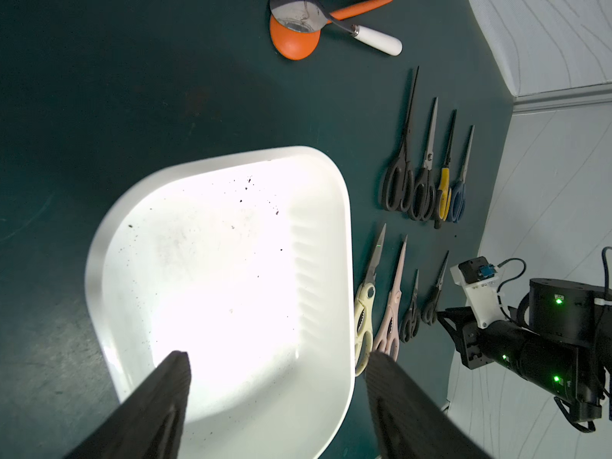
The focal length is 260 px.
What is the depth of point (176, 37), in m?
0.158
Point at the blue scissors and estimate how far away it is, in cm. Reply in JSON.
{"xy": [460, 188], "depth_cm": 43.7}
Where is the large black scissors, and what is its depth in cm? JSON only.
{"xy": [399, 176], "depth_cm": 31.6}
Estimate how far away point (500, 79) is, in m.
0.503
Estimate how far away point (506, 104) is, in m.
0.542
